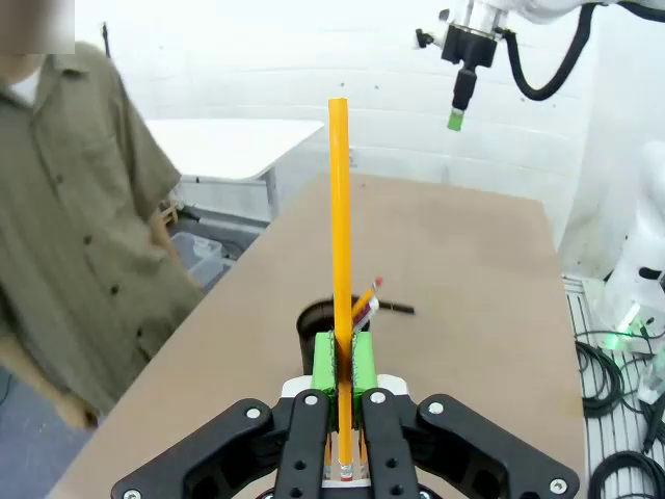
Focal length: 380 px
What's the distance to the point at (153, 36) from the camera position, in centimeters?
It's about 194.2 centimeters away.
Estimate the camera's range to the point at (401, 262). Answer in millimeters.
Maybe 654 millimeters.
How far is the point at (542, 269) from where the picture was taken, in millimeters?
It's 619 millimeters away.
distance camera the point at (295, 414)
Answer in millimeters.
The camera is 97 millimeters from the point at (295, 414).
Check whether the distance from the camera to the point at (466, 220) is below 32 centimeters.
No
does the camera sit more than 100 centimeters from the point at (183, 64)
Yes
